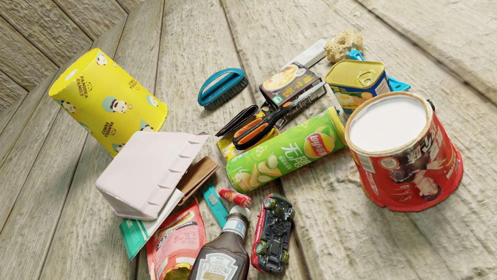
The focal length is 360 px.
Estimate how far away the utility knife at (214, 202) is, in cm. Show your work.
Edges: (204, 184), (225, 222)
True span across the line of sight ≈ 8.2 cm
Apparent span = √((225 - 204)² + (222 - 184)²) = 43 px
Depth = focal length × true span / apparent span = 360 × 8.2 / 43 = 68.7 cm
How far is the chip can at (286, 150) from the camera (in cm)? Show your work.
Edges: (228, 180), (343, 123)
True span across the line of sight ≈ 22.2 cm
Apparent span = √((343 - 228)² + (180 - 123)²) = 128 px
Depth = focal length × true span / apparent span = 360 × 22.2 / 128 = 62.4 cm
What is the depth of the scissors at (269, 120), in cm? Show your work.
Edges: (235, 145), (326, 83)
True span across the line of sight ≈ 20.4 cm
Apparent span = √((326 - 235)² + (145 - 83)²) = 110 px
Depth = focal length × true span / apparent span = 360 × 20.4 / 110 = 66.8 cm
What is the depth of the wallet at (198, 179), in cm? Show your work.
Edges: (218, 164), (177, 205)
True span across the line of sight ≈ 12.1 cm
Apparent span = √((218 - 177)² + (205 - 164)²) = 58 px
Depth = focal length × true span / apparent span = 360 × 12.1 / 58 = 75.1 cm
